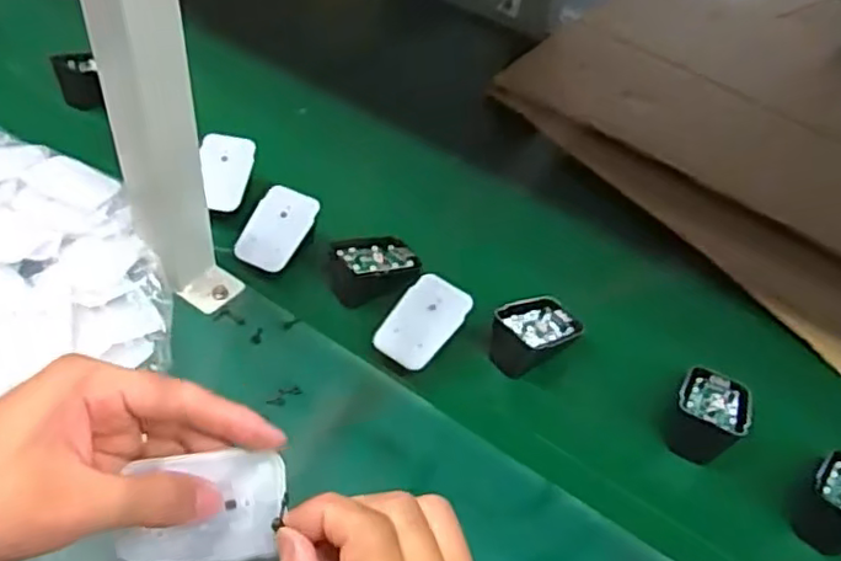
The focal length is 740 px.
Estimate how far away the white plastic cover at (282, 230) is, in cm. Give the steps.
Edge pixels: (300, 192), (253, 268)
Physical size: about 6.8 cm
Size in pixels = sqrt((300 - 253)^2 + (268 - 192)^2) = 89 px
Distance from the camera = focal length * physical size / size in pixels = 740 * 6.8 / 89 = 56.5 cm
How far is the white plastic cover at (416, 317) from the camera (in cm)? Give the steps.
Edge pixels: (452, 284), (392, 362)
Physical size: about 6.9 cm
Size in pixels = sqrt((452 - 392)^2 + (362 - 284)^2) = 98 px
Distance from the camera = focal length * physical size / size in pixels = 740 * 6.9 / 98 = 52.1 cm
